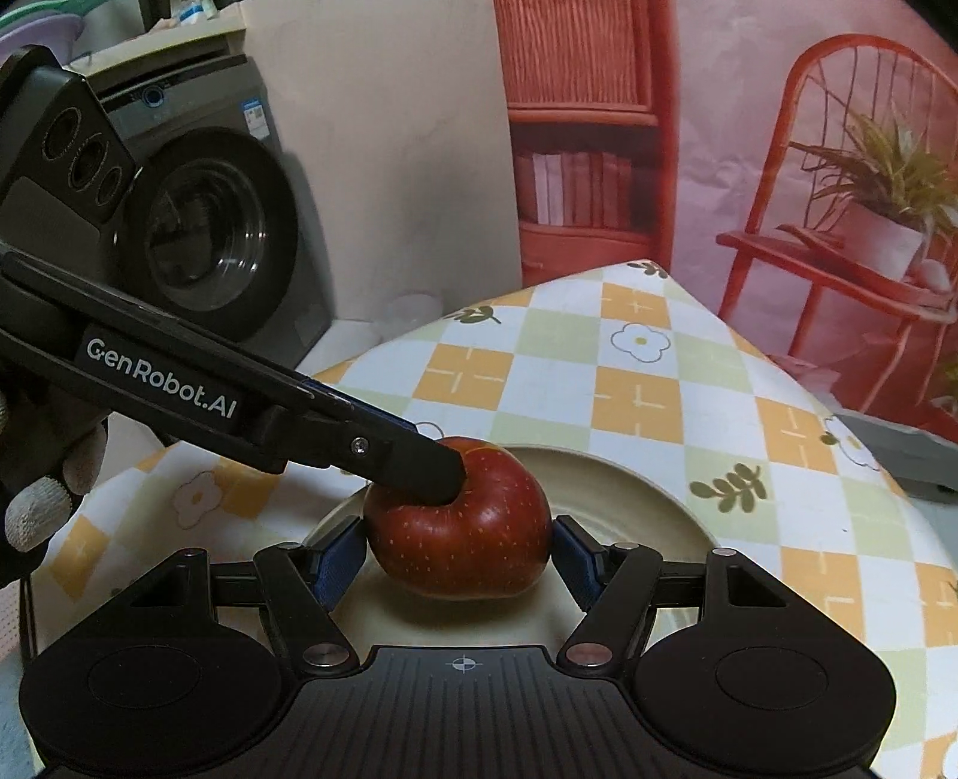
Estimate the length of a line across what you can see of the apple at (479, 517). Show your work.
True size ≈ 5.3 cm
Opposite edges: (389, 576), (537, 481)
Size in pixels = √((537 − 389)² + (576 − 481)²) = 176 px
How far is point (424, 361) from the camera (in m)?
0.300
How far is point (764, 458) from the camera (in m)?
0.214
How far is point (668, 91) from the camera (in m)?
0.365
